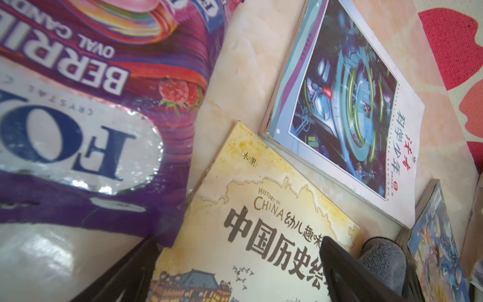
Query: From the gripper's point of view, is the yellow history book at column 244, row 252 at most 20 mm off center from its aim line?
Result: No.
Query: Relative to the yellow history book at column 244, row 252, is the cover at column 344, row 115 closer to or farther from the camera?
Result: Farther.
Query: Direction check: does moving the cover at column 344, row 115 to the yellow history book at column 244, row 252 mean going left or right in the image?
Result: Left.
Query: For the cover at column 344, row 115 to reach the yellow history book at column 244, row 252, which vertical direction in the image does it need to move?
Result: Down.
